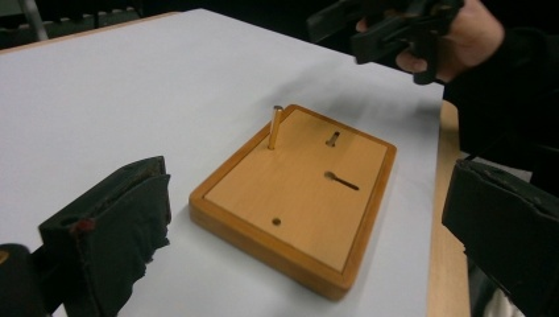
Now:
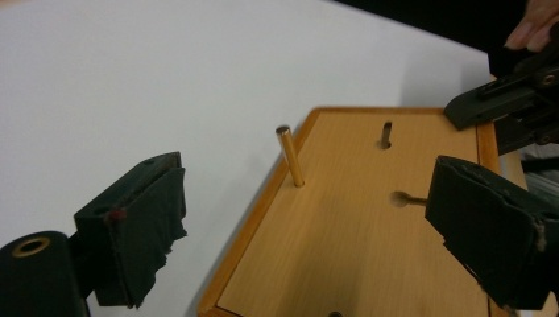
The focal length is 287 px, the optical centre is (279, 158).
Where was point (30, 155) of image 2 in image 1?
[87, 118]
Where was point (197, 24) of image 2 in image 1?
[210, 54]
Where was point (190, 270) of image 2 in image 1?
[181, 186]
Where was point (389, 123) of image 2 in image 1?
moved
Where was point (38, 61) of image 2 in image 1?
[98, 69]
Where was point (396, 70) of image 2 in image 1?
[361, 92]
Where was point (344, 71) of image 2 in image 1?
[318, 89]
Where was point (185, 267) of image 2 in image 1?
[178, 185]
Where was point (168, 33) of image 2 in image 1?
[188, 59]
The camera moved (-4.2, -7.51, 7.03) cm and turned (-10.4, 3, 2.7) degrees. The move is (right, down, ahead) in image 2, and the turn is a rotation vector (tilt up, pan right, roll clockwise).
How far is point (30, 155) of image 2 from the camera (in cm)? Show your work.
Match in image 1: (87, 118)
Lens distortion: small
With the camera's turn undone = (87, 118) rotated by (10.4, -3, -2.7) degrees = (53, 71)
Parallax in y = 71 - 155 = -84 px
Pixels from centre = 71 - 158 = -87 px
Depth = (focal length · move down - pixels from centre · move ahead) / parallax = (287 · (-7.51) - (-87) · 7.03) / (-84) = (-2155.37 - (-611.61)) / (-84) = -1543.76 / (-84) = 18.4 cm
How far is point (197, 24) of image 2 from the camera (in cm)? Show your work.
Match in image 1: (210, 54)
Lens distortion: small
With the camera's turn undone = (210, 54) rotated by (10.4, -3, -2.7) degrees = (180, -8)
Parallax in y = -8 - 24 = -32 px
Pixels from centre = -8 - 158 = -166 px
Depth = (focal length · move down - pixels from centre · move ahead) / parallax = (287 · (-7.51) - (-166) · 7.03) / (-32) = (-2155.37 - (-1166.98)) / (-32) = -988.39 / (-32) = 30.9 cm
